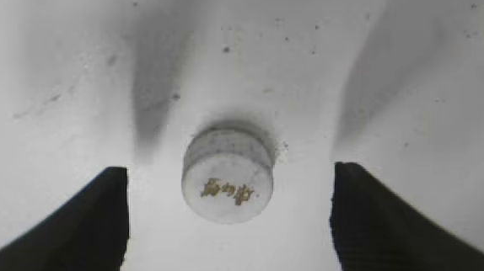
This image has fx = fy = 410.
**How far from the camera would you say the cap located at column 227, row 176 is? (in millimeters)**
120

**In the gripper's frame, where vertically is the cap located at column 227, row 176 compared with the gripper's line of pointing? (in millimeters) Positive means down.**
-6

